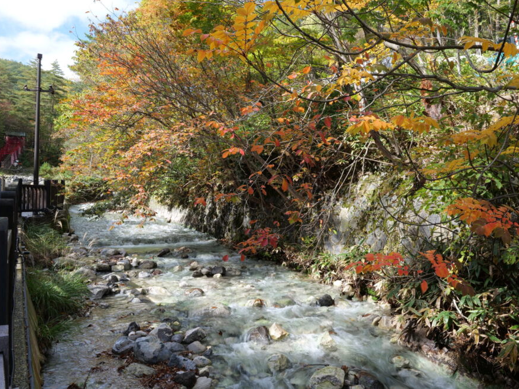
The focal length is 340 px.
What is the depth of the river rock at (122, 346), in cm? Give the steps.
Edges: (112, 345), (134, 345)
True size ~ 25.6 cm
Size in the image = 134 - 112 = 22 px
Distance = focal length * true size / size in the image = 340 * 25.6 / 22 = 395.6 cm
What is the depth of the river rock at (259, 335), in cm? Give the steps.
Edges: (245, 336), (270, 336)
True size ~ 32.8 cm
Size in the image = 270 - 245 = 25 px
Distance = focal length * true size / size in the image = 340 * 32.8 / 25 = 446.1 cm
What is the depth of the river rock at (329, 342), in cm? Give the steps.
Edges: (327, 331), (327, 351)
True size ~ 26.1 cm
Size in the image = 351 - 331 = 20 px
Distance = focal length * true size / size in the image = 340 * 26.1 / 20 = 443.7 cm
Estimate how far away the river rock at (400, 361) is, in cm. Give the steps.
Edges: (391, 361), (409, 361)
True size ~ 21.4 cm
Size in the image = 409 - 391 = 18 px
Distance = focal length * true size / size in the image = 340 * 21.4 / 18 = 404.2 cm
